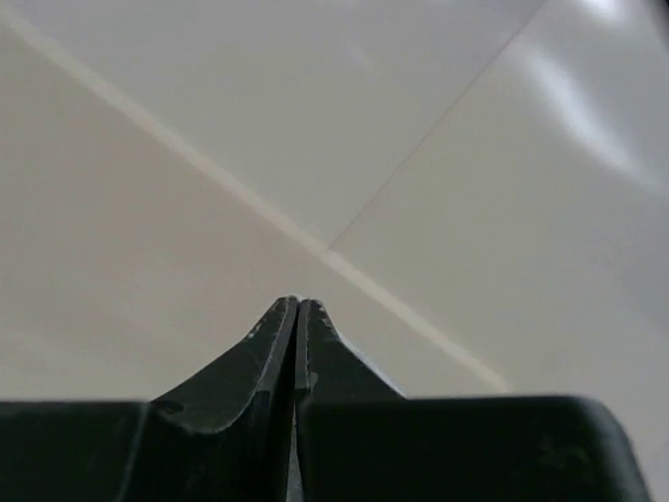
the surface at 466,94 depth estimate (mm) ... 743
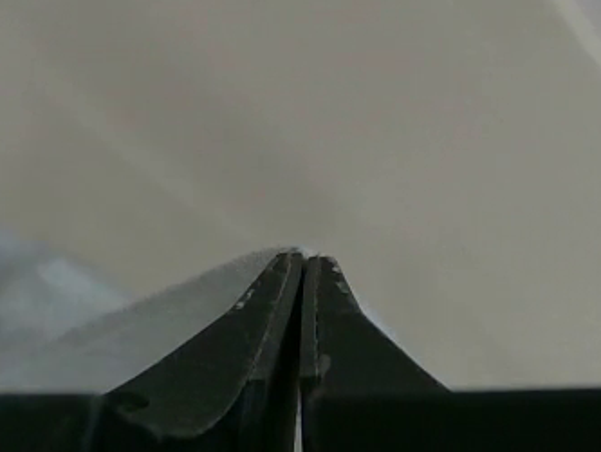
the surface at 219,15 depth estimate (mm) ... 508
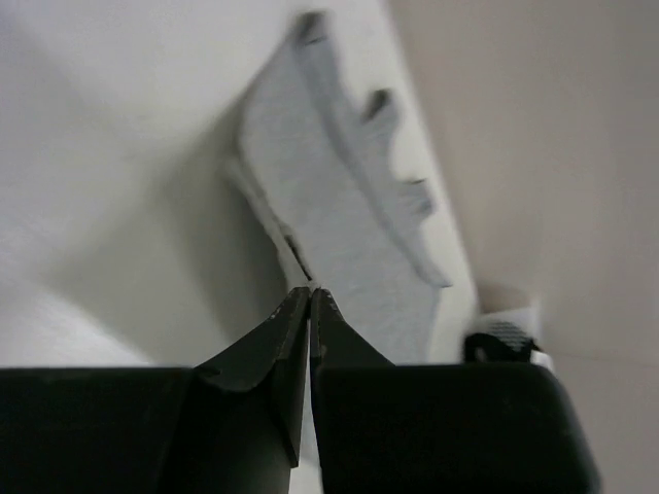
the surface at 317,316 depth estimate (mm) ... 109
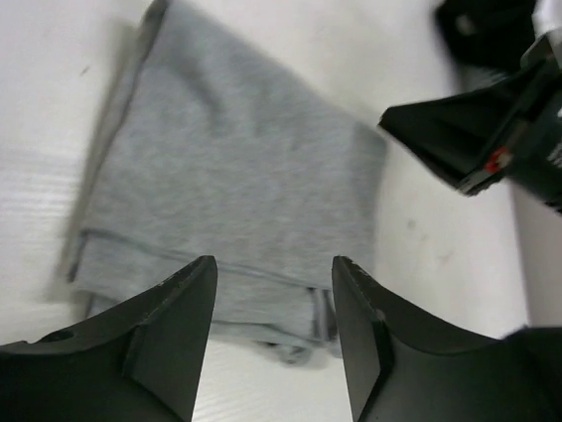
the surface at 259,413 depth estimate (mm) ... 244
